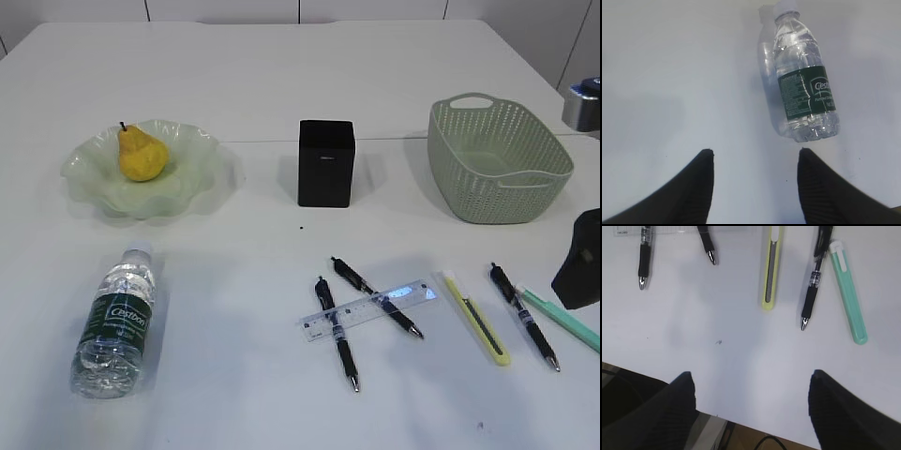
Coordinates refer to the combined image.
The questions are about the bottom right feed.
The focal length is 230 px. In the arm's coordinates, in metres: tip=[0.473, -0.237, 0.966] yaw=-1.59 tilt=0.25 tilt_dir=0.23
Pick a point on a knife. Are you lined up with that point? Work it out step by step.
Knife: at (771, 268)
Spot straight below the gripper: (755, 323)
Offset right in the image ~ 0.019 m
Offset up in the image ~ 0.068 m
Image right, in the arm's axes = (cos(yaw), sin(yaw)) = (cos(-1.59), sin(-1.59)) = (-0.019, -1.000)
Image up, in the arm's axes = (-sin(yaw), cos(yaw)) = (1.000, -0.019)
Move = offset right * image right + offset up * image up = 0.019 * (-0.019, -1.000) + 0.068 * (1.000, -0.019) = (0.068, -0.020) m
Target = tip + move = (0.473, -0.237) + (0.068, -0.020) = (0.541, -0.257) m
Length of the move = sqrt(0.068**2 + (-0.020)**2) = 0.071 m
Lined up (within 0.02 m)? 0.071 >= 0.02, so no
